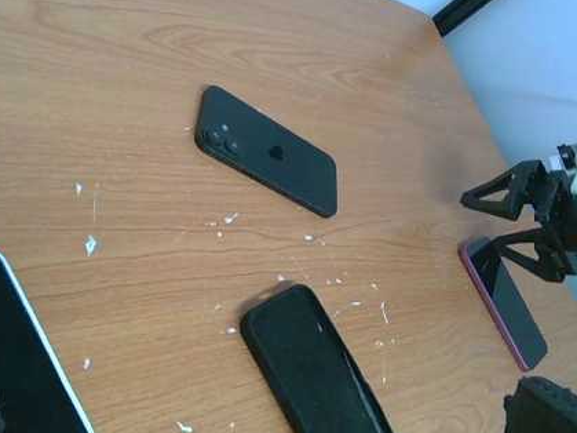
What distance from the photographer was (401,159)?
624mm

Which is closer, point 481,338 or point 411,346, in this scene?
point 411,346

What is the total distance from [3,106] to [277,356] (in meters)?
0.24

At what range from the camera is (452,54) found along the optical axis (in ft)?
3.11

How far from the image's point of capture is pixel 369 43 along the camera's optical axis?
707 millimetres

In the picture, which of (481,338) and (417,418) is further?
(481,338)

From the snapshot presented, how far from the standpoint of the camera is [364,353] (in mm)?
438

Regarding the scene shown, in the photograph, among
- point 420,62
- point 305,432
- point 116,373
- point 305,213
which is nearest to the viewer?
point 116,373

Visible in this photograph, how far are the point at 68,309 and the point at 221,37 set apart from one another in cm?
30.7

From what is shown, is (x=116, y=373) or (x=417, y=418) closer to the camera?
(x=116, y=373)

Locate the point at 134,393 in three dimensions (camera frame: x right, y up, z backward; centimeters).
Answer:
(-8.7, -9.9, -29.5)

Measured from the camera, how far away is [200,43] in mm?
474

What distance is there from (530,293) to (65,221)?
58.2 cm

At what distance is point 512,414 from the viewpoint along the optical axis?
0.312ft

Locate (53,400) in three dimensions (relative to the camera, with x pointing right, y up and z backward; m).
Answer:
(-0.115, -0.090, -0.254)

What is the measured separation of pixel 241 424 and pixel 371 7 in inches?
24.32

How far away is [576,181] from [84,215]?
49.6 cm

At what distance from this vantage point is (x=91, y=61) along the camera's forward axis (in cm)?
38.0

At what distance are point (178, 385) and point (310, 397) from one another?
0.10 meters

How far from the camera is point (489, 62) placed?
0.90 meters

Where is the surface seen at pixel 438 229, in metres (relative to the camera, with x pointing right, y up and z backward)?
(0.164, -0.014, -0.608)

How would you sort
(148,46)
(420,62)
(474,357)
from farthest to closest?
(420,62), (474,357), (148,46)

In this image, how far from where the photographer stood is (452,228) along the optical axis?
63.1 cm
